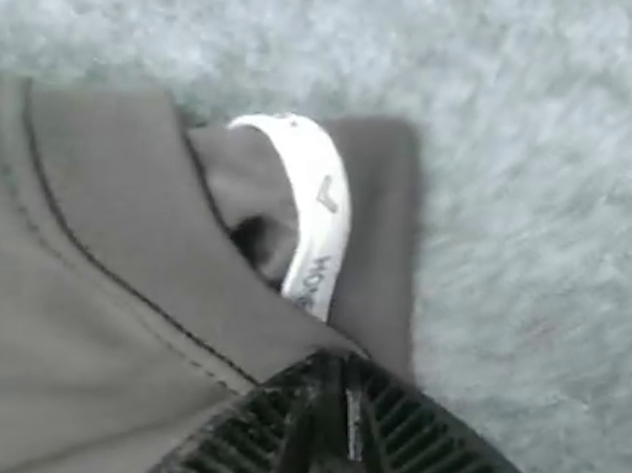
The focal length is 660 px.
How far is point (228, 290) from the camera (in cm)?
11.8
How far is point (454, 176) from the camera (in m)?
0.116
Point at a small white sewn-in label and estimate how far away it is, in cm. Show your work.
Location: (308, 154)
Opposite edges: (276, 115), (332, 291)
Size in the image = sqrt((332 - 276)^2 + (291 - 115)^2) = 185 px
True size ≈ 3.2 cm
Distance from the camera = focal length * true size / size in the image = 660 * 3.2 / 185 = 11.4 cm
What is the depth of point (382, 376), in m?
0.119
